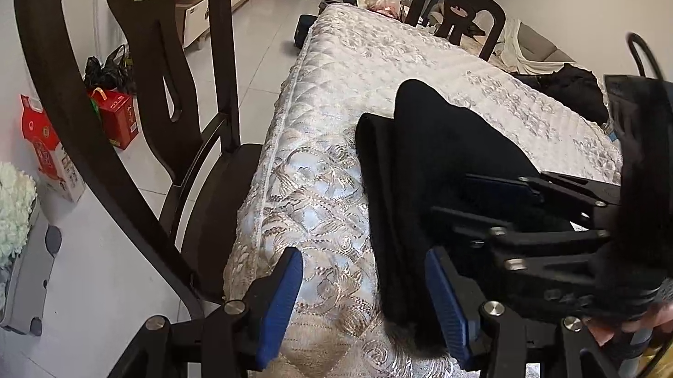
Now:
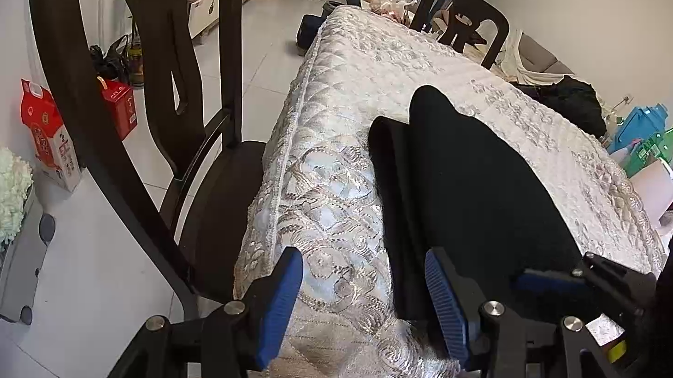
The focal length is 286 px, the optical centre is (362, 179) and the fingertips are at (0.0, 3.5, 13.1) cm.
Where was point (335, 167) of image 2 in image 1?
[320, 167]
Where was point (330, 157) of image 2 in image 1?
[315, 157]
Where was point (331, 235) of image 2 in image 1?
[315, 236]
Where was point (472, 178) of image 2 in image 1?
[463, 171]
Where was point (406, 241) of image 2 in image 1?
[390, 240]
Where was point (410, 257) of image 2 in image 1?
[393, 257]
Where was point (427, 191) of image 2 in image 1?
[413, 187]
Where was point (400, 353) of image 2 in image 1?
[387, 355]
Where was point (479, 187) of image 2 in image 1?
[471, 180]
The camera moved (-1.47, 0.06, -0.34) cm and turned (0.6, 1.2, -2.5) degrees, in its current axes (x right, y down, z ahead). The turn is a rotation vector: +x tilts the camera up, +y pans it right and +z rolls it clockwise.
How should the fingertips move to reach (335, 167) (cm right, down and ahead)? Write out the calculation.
Same point in image 1: (320, 167)
Lens distortion: small
Corrected for the turn = (320, 167) rotated by (-0.6, -1.2, 2.5) degrees = (314, 168)
Disparity in x = 314 - 335 = -21 px
Pixels from centre = 314 - 362 = -48 px
Depth = (focal length * move right - pixels from centre * move ahead) / disparity = (286 * (-1.47) - (-48) * (-0.34)) / (-21) = (-420.42 - 16.32) / (-21) = -436.74 / (-21) = 20.8 cm
Right of the camera = (x - centre x) * depth / focal length = (335 - 362) * 20.8 / 286 = -2.0 cm
Down from the camera = (y - centre y) * depth / focal length = (167 - 179) * 20.8 / 286 = -0.9 cm
Offset = (right, down, depth) - fingertips = (-2.0, -0.9, 20.8) - (0.0, 3.5, 13.1) = (-2.0, -4.4, 7.7) cm
Between the fingers? no
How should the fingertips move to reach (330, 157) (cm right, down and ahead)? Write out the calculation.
Same point in image 1: (315, 157)
Lens distortion: small
Corrected for the turn = (315, 157) rotated by (-0.6, -1.2, 2.5) degrees = (310, 158)
Disparity in x = 310 - 330 = -20 px
Pixels from centre = 310 - 362 = -52 px
Depth = (focal length * move right - pixels from centre * move ahead) / disparity = (286 * (-1.47) - (-52) * (-0.34)) / (-20) = (-420.42 - 17.68) / (-20) = -438.1 / (-20) = 21.9 cm
Right of the camera = (x - centre x) * depth / focal length = (330 - 362) * 21.9 / 286 = -2.5 cm
Down from the camera = (y - centre y) * depth / focal length = (157 - 179) * 21.9 / 286 = -1.7 cm
Offset = (right, down, depth) - fingertips = (-2.5, -1.7, 21.9) - (0.0, 3.5, 13.1) = (-2.5, -5.2, 8.8) cm
Between the fingers? no
